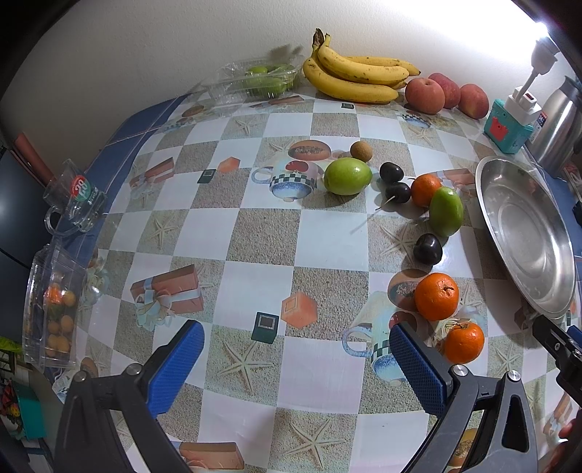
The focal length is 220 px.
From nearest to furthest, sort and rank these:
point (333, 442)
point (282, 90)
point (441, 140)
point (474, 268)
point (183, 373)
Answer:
1. point (183, 373)
2. point (333, 442)
3. point (474, 268)
4. point (441, 140)
5. point (282, 90)

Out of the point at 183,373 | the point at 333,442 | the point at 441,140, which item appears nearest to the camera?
the point at 183,373

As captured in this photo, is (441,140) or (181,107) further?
(181,107)

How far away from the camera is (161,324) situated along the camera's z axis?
0.188 m

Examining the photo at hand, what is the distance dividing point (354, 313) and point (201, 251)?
159 millimetres

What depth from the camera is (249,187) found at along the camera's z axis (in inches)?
9.59

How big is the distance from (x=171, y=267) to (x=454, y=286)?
0.269 m

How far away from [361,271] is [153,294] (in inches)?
8.29

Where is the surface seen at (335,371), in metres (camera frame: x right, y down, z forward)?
(0.032, 0.091, 0.159)

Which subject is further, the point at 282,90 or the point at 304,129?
the point at 282,90

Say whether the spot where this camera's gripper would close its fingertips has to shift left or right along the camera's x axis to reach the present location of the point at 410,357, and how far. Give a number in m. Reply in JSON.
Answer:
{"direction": "right", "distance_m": 0.051}

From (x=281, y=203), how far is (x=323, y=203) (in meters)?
0.044

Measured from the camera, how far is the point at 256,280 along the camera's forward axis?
0.198m

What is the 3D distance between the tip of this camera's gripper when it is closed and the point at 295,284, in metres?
0.063

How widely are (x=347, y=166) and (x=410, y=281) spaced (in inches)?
4.83

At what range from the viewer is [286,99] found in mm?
324

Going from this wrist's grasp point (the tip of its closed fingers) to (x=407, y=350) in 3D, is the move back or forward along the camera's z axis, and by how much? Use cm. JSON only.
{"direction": "back", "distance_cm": 4.6}

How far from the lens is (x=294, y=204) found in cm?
22.7

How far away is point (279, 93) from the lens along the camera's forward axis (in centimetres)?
32.0

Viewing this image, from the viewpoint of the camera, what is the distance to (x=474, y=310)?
6.31 inches

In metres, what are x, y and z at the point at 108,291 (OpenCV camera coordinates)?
(-0.238, 0.045, 0.210)

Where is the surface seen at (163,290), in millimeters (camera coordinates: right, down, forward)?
(-137, 36, 203)

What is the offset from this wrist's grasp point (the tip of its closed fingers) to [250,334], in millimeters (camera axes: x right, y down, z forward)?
(-37, 31, 48)

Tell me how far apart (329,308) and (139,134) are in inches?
21.06

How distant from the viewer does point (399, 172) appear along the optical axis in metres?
0.207

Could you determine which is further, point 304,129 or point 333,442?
point 304,129

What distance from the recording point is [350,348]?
6.49 inches
